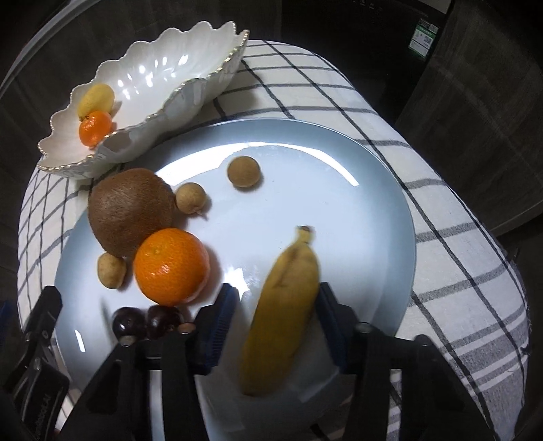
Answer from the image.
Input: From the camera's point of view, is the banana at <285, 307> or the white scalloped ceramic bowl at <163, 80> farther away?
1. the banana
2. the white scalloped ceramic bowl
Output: 2.
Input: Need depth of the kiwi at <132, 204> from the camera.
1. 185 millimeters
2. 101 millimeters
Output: 2.
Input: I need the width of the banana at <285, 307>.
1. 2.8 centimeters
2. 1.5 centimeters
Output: 1.
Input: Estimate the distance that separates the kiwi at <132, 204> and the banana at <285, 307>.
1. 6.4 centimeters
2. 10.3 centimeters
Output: 2.
